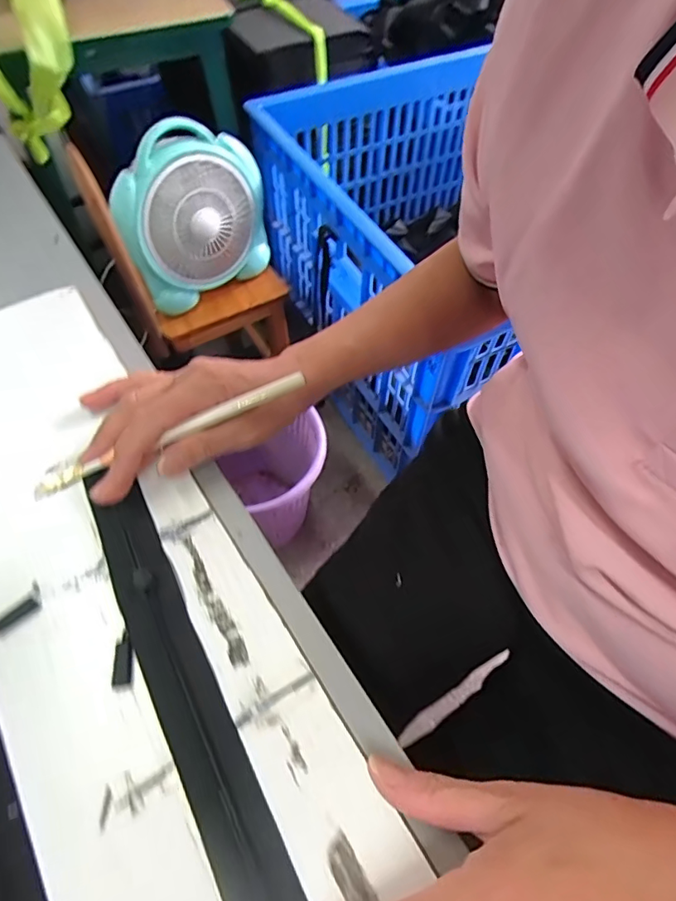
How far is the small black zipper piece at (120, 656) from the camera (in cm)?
27.1
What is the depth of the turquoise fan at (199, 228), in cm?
78.6
